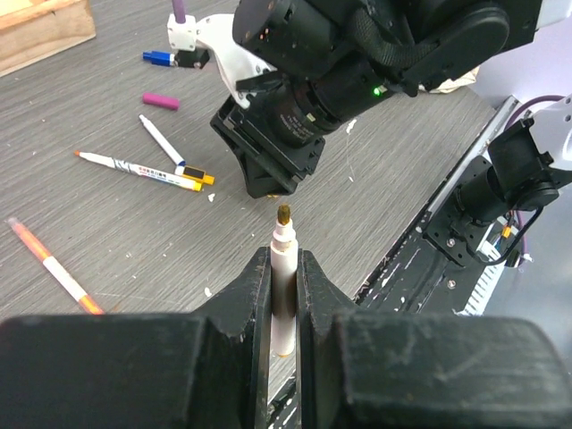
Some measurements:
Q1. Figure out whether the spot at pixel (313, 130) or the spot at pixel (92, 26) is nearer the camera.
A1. the spot at pixel (313, 130)

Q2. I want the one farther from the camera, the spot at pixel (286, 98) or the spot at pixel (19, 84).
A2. the spot at pixel (19, 84)

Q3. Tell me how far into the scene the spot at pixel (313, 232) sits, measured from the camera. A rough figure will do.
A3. ~41cm

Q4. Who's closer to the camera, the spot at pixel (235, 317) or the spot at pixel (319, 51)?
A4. the spot at pixel (235, 317)

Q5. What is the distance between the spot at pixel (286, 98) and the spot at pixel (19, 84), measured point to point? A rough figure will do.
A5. ~32cm

